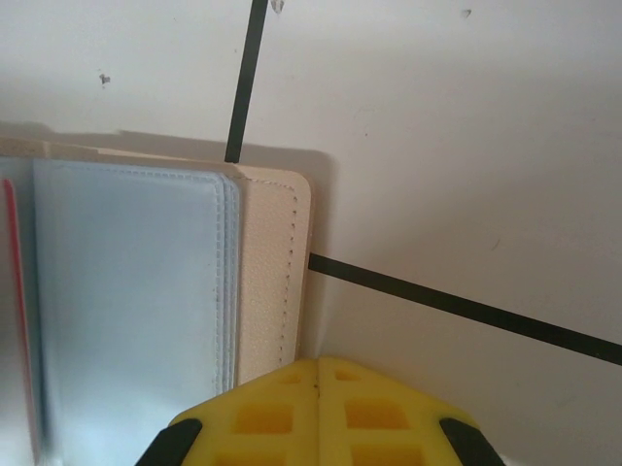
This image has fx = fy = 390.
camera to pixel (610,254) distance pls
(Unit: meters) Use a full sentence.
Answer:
From the viewpoint of this photo, pixel (610,254) is 0.072 meters away.
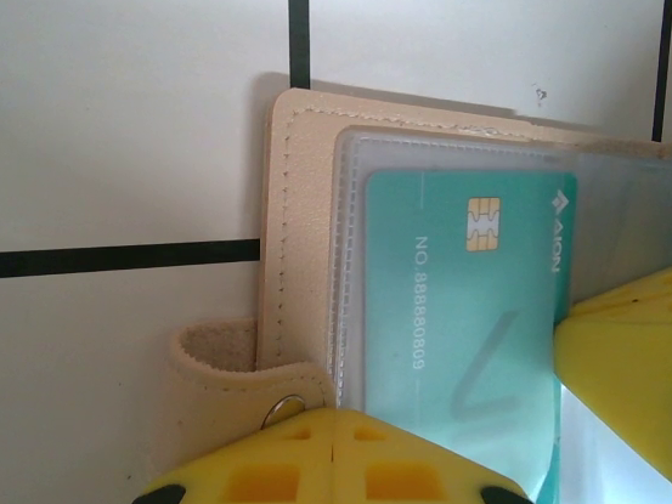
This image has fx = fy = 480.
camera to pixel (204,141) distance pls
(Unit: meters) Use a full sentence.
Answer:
From the viewpoint of this photo, pixel (204,141) is 0.082 meters away.
